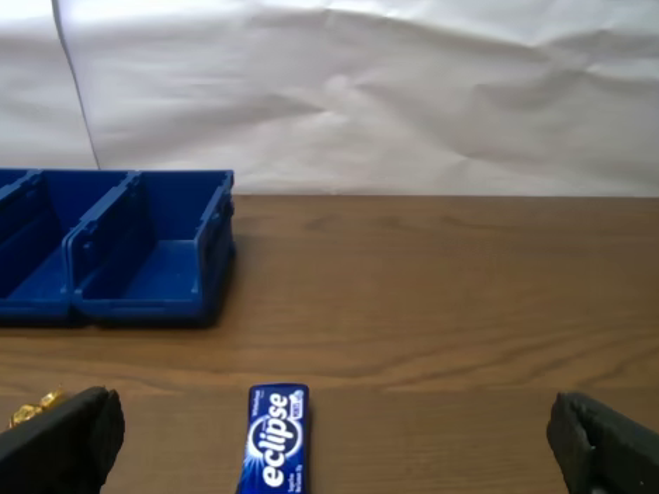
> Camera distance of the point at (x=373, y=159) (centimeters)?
roughly 60.2cm
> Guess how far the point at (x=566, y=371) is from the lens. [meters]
roughly 0.339m
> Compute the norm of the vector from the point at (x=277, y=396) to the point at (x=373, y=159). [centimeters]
roughly 38.4cm
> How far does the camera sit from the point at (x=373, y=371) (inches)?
roughly 13.4in
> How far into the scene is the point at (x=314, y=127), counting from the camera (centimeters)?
roughly 58.0cm
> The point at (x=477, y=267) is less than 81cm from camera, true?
yep
